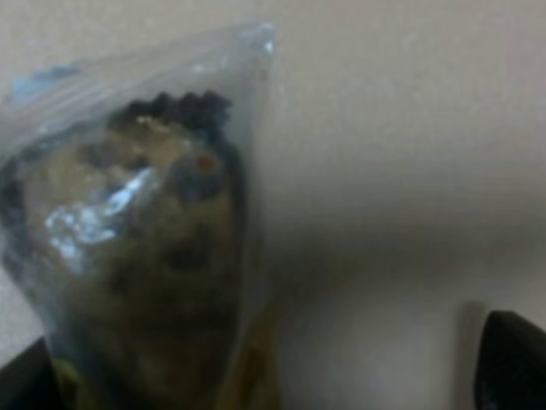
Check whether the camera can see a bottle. no
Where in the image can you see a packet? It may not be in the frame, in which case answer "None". (140,264)
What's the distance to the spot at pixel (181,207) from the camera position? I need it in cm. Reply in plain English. Roughly 8.7cm from the viewpoint.
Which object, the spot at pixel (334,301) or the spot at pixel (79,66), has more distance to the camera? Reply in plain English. The spot at pixel (334,301), I'd say.
